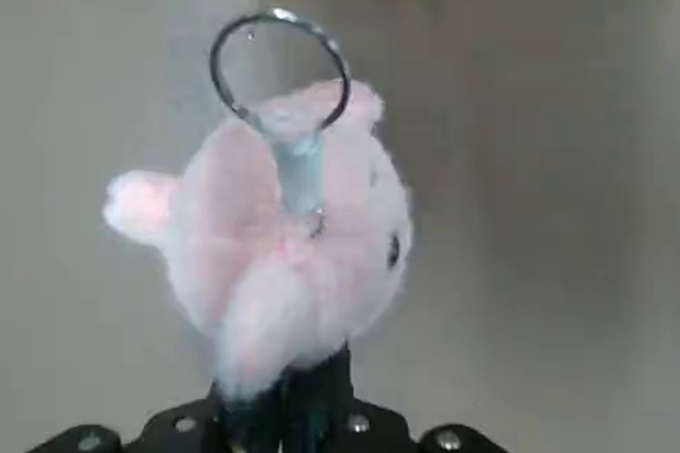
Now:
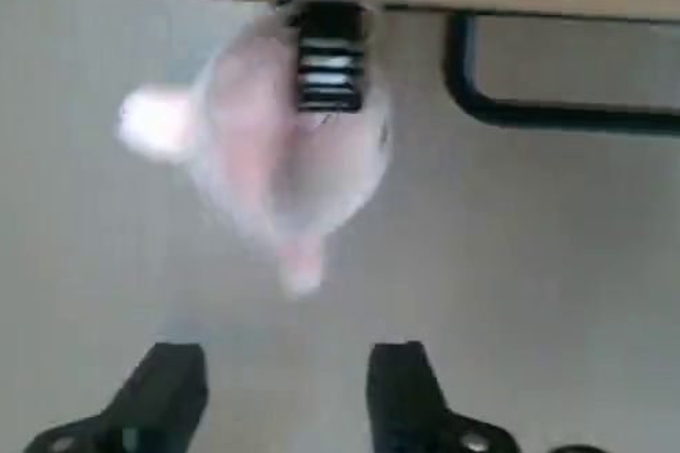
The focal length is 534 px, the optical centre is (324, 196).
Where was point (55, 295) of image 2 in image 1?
[71, 317]
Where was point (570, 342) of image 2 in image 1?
[608, 300]
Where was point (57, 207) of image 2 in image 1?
[69, 220]
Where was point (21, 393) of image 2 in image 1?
[37, 437]
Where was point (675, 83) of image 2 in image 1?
[650, 20]
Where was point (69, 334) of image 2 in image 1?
[87, 359]
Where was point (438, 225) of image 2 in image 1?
[452, 189]
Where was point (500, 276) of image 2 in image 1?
[523, 236]
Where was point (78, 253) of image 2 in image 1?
[93, 266]
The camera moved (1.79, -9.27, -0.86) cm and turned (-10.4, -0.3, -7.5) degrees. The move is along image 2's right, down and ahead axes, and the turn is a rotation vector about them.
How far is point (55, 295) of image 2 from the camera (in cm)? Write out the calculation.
Match in image 1: (71, 317)
Lens distortion: small
Corrected for the turn = (71, 317) rotated by (10.4, 0.3, 7.5) degrees = (72, 185)
Shift in y = 185 - 295 = -110 px
Pixels from centre = 185 - 196 = -11 px
Depth = (focal length * move down - pixels from centre * move ahead) / shift = (534 * (-9.27) - (-11) * (-0.86)) / (-110) = (-4950.18 - 9.46) / (-110) = -4959.64 / (-110) = 45.1 cm
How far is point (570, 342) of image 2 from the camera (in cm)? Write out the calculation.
Match in image 1: (608, 300)
Lens distortion: small
Corrected for the turn = (608, 300) rotated by (10.4, 0.3, 7.5) degrees = (595, 238)
Shift in y = 238 - 342 = -104 px
Pixels from centre = 238 - 196 = 42 px
Depth = (focal length * move down - pixels from centre * move ahead) / shift = (534 * (-9.27) - 42 * (-0.86)) / (-104) = (-4950.18 - (-36.12)) / (-104) = -4914.06 / (-104) = 47.3 cm
